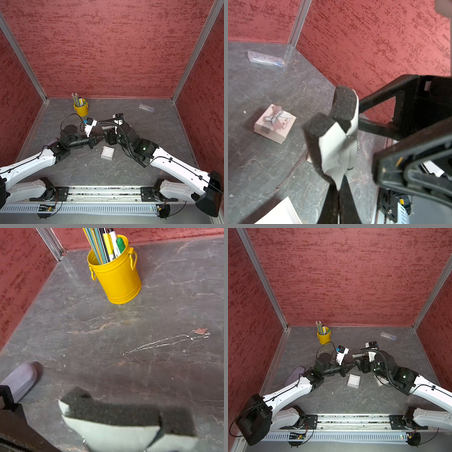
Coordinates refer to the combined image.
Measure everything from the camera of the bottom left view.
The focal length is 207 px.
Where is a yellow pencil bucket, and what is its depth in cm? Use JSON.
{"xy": [117, 272], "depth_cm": 44.6}
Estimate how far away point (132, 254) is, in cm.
44.3
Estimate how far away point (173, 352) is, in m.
0.39
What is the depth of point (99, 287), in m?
0.58
